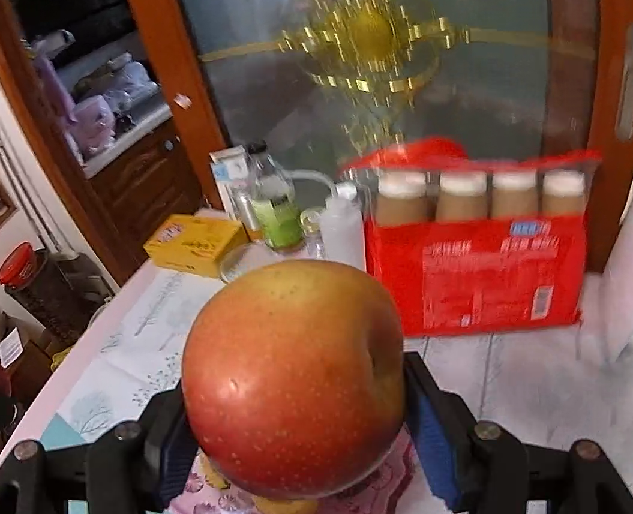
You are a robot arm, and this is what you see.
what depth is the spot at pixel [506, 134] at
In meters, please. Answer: 0.453 m
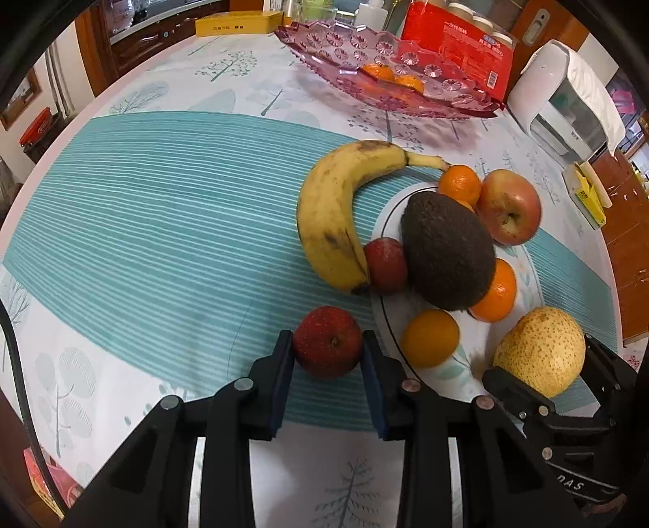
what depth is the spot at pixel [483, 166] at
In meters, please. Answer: 0.243 m
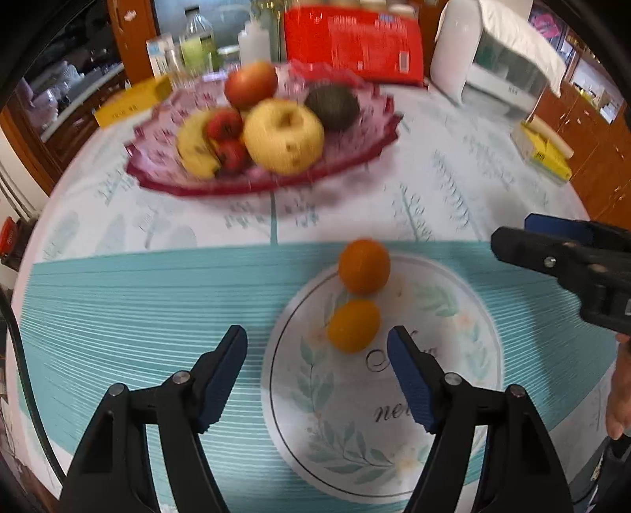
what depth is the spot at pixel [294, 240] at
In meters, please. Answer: 0.201 m
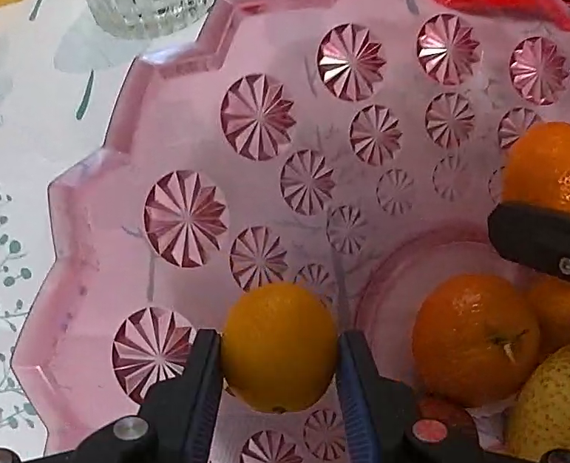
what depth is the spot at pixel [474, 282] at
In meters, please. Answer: 0.139 m
